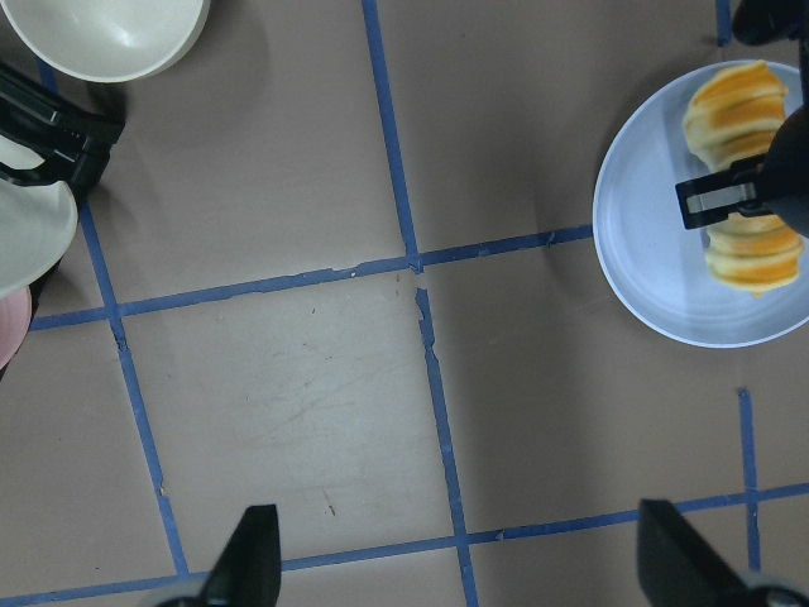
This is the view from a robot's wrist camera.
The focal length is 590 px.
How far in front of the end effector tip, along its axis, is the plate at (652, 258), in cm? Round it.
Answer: 29cm.
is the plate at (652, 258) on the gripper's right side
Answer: Yes.
